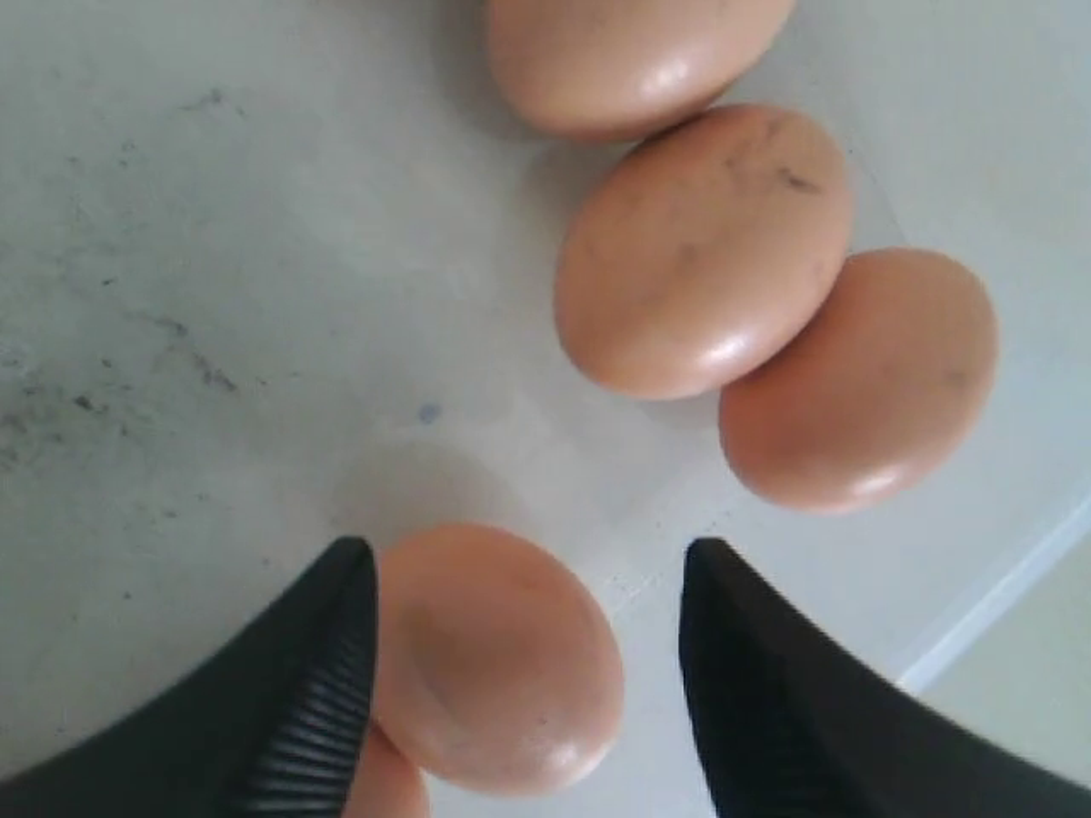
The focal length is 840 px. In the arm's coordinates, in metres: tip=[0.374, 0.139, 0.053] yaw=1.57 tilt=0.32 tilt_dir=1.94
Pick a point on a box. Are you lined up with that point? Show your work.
Box: pixel (203, 307)
Where the gripper would land: (485, 513)
Error right in the image ~ -0.045 m
Error up in the image ~ 0.033 m
Image right, in the arm's axes = (cos(yaw), sin(yaw)) = (cos(1.57), sin(1.57)) = (0.001, 1.000)
Image up, in the arm's axes = (-sin(yaw), cos(yaw)) = (-1.000, 0.001)
Move = error right * image right + error up * image up = -0.045 * (0.001, 1.000) + 0.033 * (-1.000, 0.001) = (-0.033, -0.045) m
Target = tip + move = (0.374, 0.139) + (-0.033, -0.045) = (0.341, 0.094) m
Distance to move = sqrt((-0.033)**2 + (-0.045)**2) = 0.056 m
Lined up (within 0.02 m)? 0.056 >= 0.02, so no
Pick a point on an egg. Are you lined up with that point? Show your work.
Egg: pixel (493, 655)
Where the gripper would land: (485, 513)
Error right in the image ~ -0.003 m
Error up in the image ~ -0.015 m
Image right, in the arm's axes = (cos(yaw), sin(yaw)) = (cos(1.57), sin(1.57)) = (0.001, 1.000)
Image up, in the arm's axes = (-sin(yaw), cos(yaw)) = (-1.000, 0.001)
Move = error right * image right + error up * image up = -0.003 * (0.001, 1.000) + (-0.015) * (-1.000, 0.001) = (0.015, -0.003) m
Target = tip + move = (0.374, 0.139) + (0.015, -0.003) = (0.389, 0.136) m
Distance to move = sqrt(0.015**2 + (-0.003)**2) = 0.015 m
Lined up (within 0.02 m)? 0.015 < 0.02, so yes
